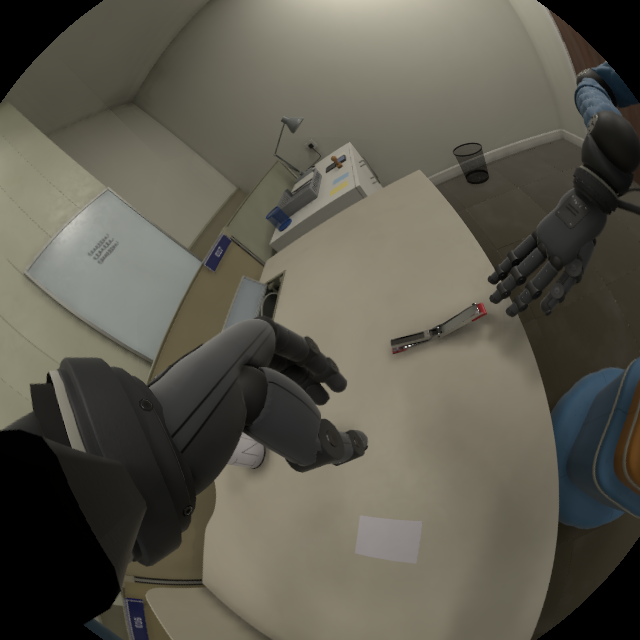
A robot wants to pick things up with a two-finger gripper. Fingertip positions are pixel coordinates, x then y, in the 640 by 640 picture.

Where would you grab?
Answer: [[435, 322], [440, 345]]

